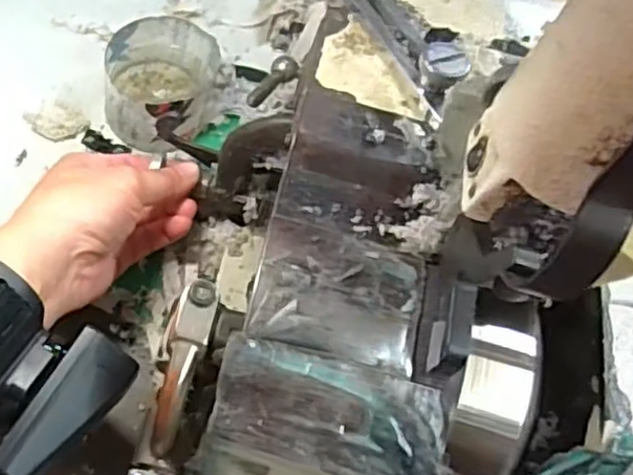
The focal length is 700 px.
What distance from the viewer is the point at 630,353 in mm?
281

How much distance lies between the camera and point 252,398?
0.810ft

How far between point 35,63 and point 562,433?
36.8 centimetres

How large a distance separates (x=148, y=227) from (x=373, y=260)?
153 millimetres

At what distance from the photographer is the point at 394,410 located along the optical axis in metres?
0.250

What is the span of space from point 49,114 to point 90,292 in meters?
0.158

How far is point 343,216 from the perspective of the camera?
282mm

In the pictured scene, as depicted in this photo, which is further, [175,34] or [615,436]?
[175,34]

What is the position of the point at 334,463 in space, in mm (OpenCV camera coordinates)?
(4, 78, 251)

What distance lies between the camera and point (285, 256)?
26.1 cm

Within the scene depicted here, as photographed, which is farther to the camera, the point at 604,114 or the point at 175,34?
the point at 175,34

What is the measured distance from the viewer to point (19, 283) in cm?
27.1

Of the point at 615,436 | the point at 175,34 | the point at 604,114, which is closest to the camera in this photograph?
the point at 604,114

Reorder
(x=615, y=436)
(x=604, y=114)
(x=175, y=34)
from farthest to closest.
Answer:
(x=175, y=34)
(x=615, y=436)
(x=604, y=114)

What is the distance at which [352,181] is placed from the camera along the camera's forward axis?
29.1 cm

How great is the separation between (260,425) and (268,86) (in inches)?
6.74

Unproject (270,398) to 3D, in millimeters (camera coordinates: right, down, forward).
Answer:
(-18, 56, 247)

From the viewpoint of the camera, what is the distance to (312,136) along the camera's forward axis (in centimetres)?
29.1

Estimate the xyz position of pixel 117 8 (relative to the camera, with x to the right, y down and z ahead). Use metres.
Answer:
(-0.145, -0.165, 0.477)

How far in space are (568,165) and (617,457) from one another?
0.123m

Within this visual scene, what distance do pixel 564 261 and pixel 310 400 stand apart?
4.00 inches

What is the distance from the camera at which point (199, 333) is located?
0.255m
